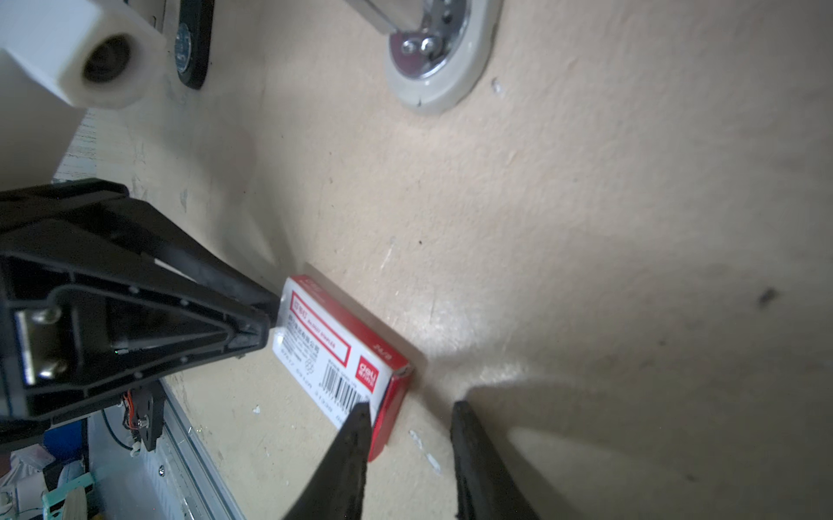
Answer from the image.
is it lined up with the box located at (345,365) within 2 inches or not
True or false? True.
find the forward offset of the box located at (345,365) from the fingertips along the approach axis
Reply in plain English. Roughly 0.9 inches ahead of the tips.
